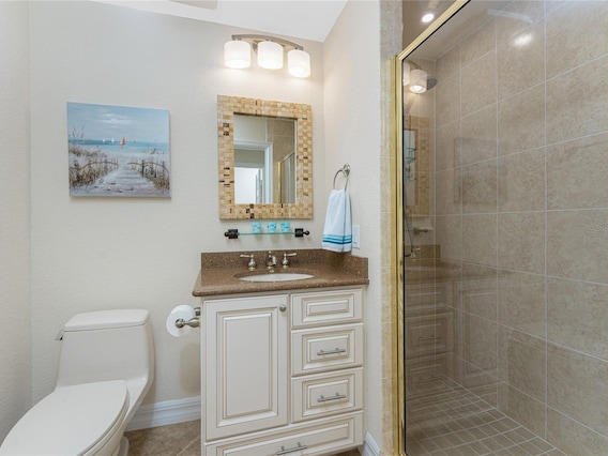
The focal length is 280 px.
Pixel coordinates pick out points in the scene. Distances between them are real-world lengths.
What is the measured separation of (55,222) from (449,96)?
7.42 feet

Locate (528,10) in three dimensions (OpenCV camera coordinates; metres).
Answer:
(1.00, -0.98, 1.31)

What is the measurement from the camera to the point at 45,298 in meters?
1.52

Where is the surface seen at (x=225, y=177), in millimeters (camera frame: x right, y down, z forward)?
(-517, -333, 1810)

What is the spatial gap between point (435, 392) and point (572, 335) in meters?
0.64

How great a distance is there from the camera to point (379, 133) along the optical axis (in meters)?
1.38

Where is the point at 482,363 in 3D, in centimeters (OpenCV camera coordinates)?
(94, 71, 153)

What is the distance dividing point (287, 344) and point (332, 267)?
0.68m

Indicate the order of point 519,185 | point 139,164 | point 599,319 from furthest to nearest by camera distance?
point 139,164, point 519,185, point 599,319

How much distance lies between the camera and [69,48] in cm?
156

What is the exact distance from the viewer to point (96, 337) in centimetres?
138

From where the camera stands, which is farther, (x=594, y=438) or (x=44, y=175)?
(x=44, y=175)

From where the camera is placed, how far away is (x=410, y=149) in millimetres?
1423

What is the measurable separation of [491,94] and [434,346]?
1320 mm

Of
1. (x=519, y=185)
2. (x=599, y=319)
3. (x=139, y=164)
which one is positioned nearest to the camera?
(x=599, y=319)

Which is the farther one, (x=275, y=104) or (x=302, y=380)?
(x=275, y=104)

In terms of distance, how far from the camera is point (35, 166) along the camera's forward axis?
151 cm

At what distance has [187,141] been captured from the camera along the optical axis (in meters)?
1.76

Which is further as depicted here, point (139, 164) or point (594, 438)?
point (139, 164)

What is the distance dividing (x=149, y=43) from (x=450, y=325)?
2415mm

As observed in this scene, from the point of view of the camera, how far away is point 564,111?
1238 mm

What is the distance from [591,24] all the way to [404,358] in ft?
5.11

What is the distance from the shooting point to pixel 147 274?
1.68 m
